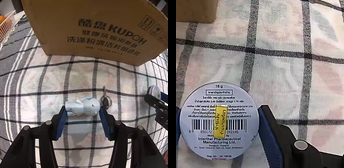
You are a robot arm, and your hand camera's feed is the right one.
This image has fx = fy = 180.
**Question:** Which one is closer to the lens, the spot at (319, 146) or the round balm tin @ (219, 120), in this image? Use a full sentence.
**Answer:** Of the spot at (319, 146) and the round balm tin @ (219, 120), the one in front from the camera's view is the round balm tin @ (219, 120).

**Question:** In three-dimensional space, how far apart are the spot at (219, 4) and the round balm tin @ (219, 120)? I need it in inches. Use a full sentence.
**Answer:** The distance separating the spot at (219, 4) and the round balm tin @ (219, 120) is roughly 4 inches.

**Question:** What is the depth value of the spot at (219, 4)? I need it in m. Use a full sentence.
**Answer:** Looking through the camera, the spot at (219, 4) is about 0.15 meters away.

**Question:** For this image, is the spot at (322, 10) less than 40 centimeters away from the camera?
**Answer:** Yes.

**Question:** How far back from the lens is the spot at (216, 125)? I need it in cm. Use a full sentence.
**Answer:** The distance between the lens and the spot at (216, 125) is 10 centimeters.

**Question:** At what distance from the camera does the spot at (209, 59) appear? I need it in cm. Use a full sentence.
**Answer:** The spot at (209, 59) has a depth from the camera of 15 centimeters.

